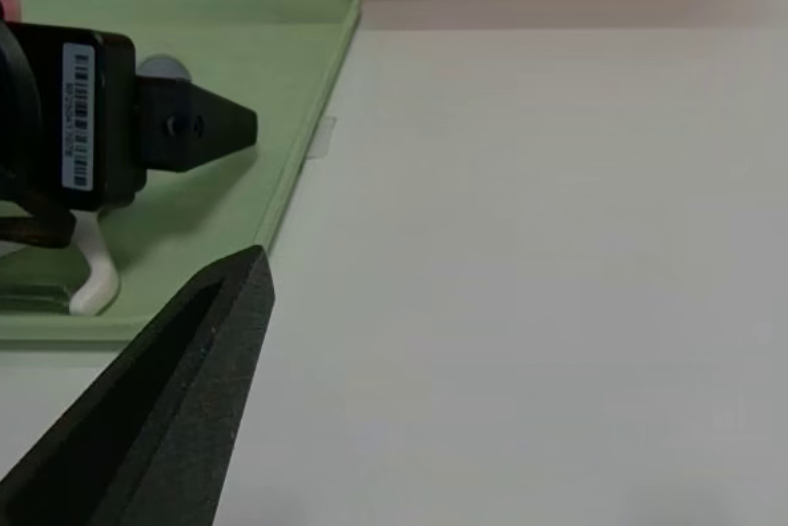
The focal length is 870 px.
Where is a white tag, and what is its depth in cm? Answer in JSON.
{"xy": [75, 53], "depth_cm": 24.0}
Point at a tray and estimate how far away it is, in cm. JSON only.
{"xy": [253, 23], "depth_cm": 42.3}
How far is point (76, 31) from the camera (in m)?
0.239
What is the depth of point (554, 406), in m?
0.242
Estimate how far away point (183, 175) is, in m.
0.325
